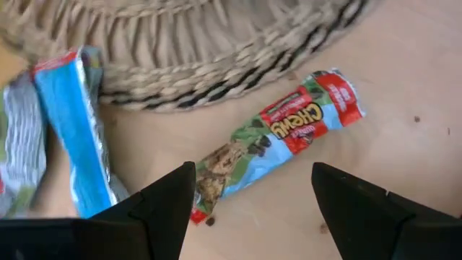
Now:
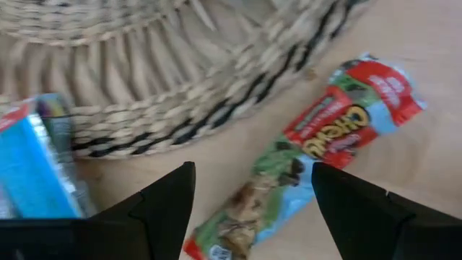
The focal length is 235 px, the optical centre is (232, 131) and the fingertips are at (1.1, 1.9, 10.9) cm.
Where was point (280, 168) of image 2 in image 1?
[251, 140]
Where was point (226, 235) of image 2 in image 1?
[200, 182]
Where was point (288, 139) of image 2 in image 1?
[261, 118]
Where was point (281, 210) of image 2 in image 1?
[247, 173]
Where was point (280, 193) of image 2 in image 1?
[249, 160]
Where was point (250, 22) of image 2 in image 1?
[254, 27]
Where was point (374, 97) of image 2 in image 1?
[328, 100]
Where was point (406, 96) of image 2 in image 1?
[350, 104]
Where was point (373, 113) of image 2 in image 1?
[326, 112]
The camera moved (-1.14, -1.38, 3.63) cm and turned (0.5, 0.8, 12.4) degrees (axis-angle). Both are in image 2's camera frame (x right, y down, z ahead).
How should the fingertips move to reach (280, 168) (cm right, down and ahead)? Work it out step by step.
Match in image 1: (251, 140)
Lens distortion: small
With the camera's turn undone = (251, 140) rotated by (-0.5, -0.8, -12.4) degrees = (249, 138)
Disparity in x = 249 − 280 = -31 px
Pixels from centre = 249 − 232 = 17 px
Depth = (focal length × move right − pixels from centre × move ahead) ÷ disparity = (235 × (-1.14) − 17 × 3.63) ÷ (-31) = (-267.9 − 61.71) ÷ (-31) = -329.61 ÷ (-31) = 10.6 cm
Right of the camera = (x − centre x) × depth ÷ focal length = (280 − 232) × 10.6 ÷ 235 = 2.2 cm
Down from the camera = (y − centre y) × depth ÷ focal length = (168 − 131) × 10.6 ÷ 235 = 1.7 cm
Offset = (right, down, depth) − fingertips = (2.2, 1.7, 10.6) − (1.1, 1.9, 10.9) = (1.1, -0.2, -0.3) cm
Between the fingers? yes
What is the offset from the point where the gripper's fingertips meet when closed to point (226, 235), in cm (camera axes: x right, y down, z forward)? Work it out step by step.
Match in image 1: (200, 182)
Lens distortion: small
With the camera's turn undone = (200, 182) rotated by (-0.5, -0.8, -12.4) degrees = (209, 190)
Disparity in y = 190 − 235 = -45 px
Pixels from centre = 190 − 131 = 59 px
Depth = (focal length × move down − pixels from centre × move ahead) ÷ disparity = (235 × (-1.38) − 59 × 3.63) ÷ (-45) = (-324.3 − 214.17) ÷ (-45) = -538.47 ÷ (-45) = 12.0 cm
Right of the camera = (x − centre x) × depth ÷ focal length = (226 − 232) × 12.0 ÷ 235 = -0.3 cm
Down from the camera = (y − centre y) × depth ÷ focal length = (235 − 131) × 12.0 ÷ 235 = 5.3 cm
Offset = (right, down, depth) − fingertips = (-0.3, 5.3, 12.0) − (1.1, 1.9, 10.9) = (-1.4, 3.4, 1.1) cm
Between the fingers? no
